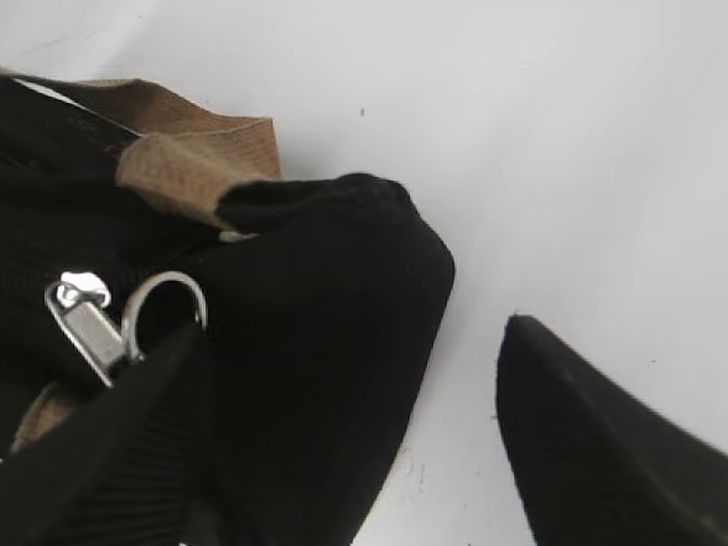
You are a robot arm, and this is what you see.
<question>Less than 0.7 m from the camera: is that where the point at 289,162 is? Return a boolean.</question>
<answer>true</answer>
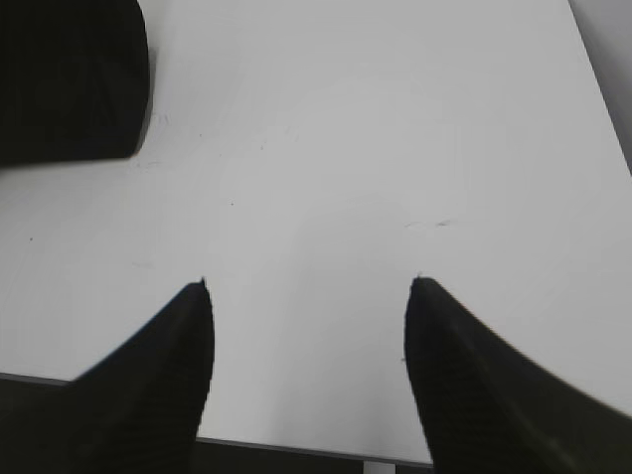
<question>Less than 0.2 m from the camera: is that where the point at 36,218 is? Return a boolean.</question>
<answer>false</answer>
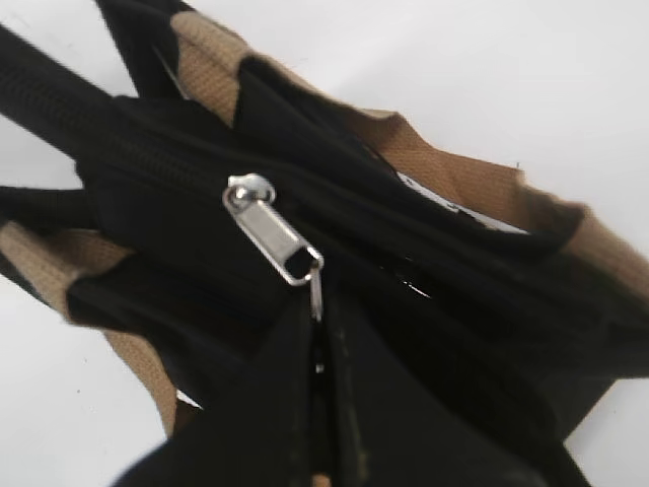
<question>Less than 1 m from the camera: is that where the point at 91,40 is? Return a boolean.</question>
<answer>true</answer>
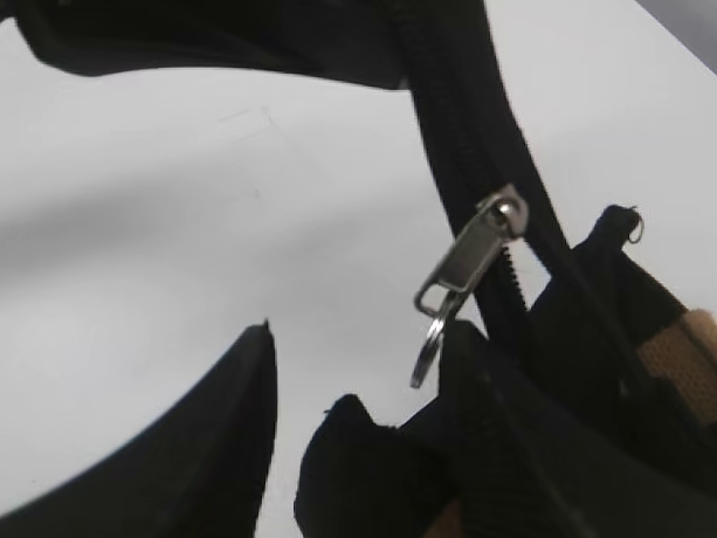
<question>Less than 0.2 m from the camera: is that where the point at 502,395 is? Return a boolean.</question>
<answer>true</answer>
